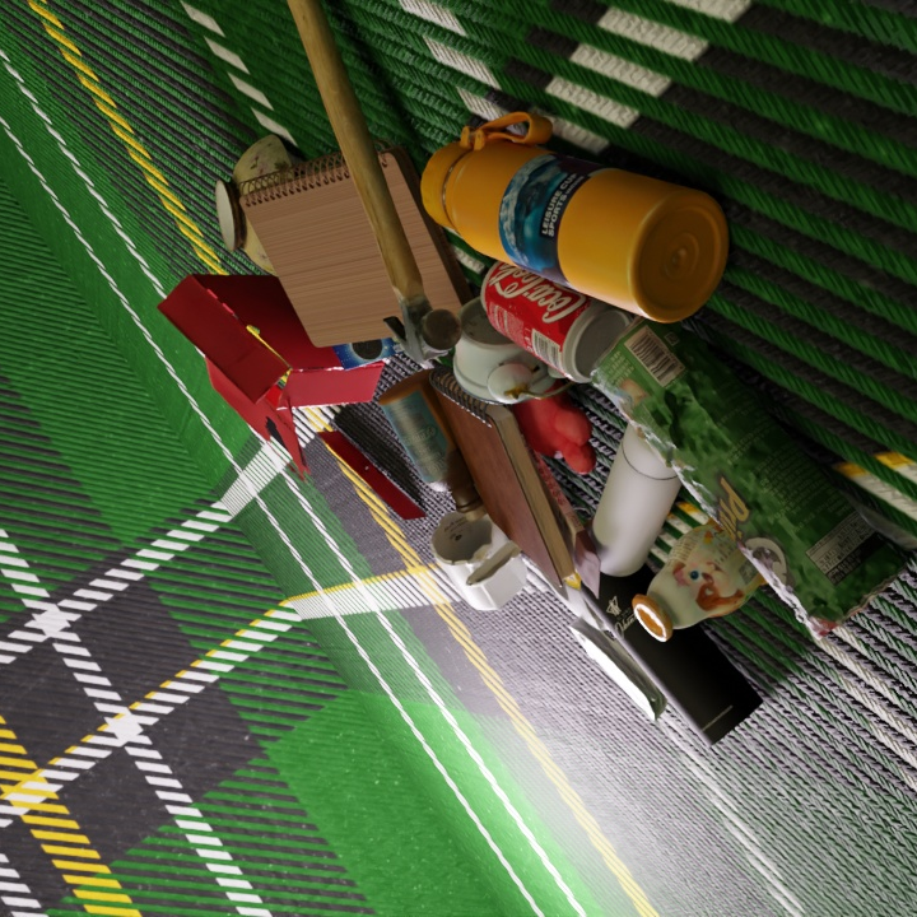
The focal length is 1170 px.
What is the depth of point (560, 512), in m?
0.979
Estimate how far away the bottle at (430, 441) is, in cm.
117.4
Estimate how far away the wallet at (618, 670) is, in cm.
116.8
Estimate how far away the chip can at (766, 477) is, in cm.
72.6
